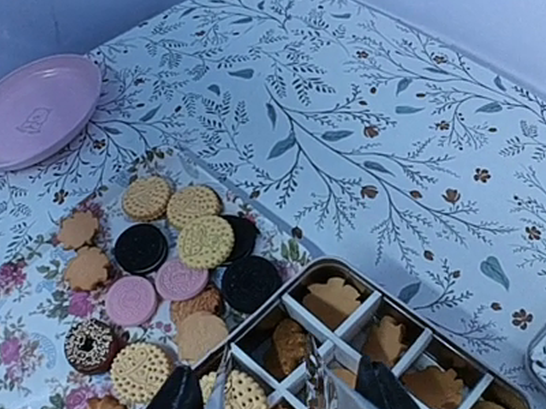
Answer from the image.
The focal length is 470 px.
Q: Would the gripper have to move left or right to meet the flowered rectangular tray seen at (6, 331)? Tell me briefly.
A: Left, that's it.
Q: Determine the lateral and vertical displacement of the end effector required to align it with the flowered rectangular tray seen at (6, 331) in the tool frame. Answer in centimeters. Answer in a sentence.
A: It's 23.3 cm left and 20.4 cm down.
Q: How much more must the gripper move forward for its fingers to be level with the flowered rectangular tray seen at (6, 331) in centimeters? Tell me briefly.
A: Approximately 17.6 cm.
